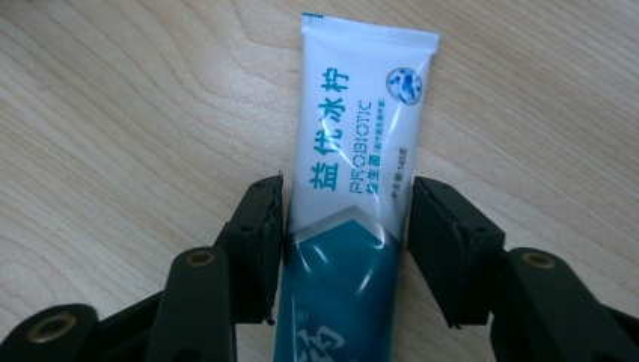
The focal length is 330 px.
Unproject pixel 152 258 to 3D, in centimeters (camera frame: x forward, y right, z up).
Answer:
(11.4, -5.8, -2.7)

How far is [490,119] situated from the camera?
112 millimetres

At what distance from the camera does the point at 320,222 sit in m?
0.092

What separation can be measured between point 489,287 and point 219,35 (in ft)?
0.384

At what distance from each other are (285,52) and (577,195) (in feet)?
0.366

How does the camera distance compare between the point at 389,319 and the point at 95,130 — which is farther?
the point at 95,130

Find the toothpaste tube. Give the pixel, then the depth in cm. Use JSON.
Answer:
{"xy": [354, 196], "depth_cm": 9.5}

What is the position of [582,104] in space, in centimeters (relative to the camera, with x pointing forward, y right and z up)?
(11.1, 9.0, 2.6)

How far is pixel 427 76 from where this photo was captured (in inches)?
4.24

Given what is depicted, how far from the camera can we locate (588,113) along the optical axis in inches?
4.36

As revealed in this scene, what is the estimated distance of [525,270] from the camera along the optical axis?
6.2 cm

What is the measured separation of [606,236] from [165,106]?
15.8 cm

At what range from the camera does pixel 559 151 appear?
0.361 ft

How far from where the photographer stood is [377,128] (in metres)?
0.098

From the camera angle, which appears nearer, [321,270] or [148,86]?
[321,270]

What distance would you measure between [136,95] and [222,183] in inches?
1.83

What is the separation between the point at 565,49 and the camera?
113 millimetres
